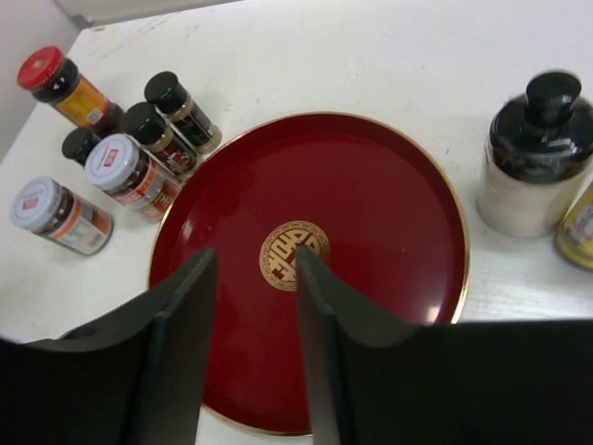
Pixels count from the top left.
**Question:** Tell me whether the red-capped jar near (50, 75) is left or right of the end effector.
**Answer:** Left

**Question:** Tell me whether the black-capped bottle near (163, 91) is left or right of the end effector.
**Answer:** Left

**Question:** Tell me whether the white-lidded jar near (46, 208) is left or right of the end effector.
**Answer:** Left

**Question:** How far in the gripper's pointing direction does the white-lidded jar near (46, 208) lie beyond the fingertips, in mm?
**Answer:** Approximately 184 millimeters

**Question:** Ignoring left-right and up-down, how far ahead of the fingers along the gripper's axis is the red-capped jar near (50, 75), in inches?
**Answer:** Approximately 13 inches

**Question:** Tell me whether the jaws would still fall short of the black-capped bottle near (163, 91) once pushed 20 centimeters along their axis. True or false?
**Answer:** True

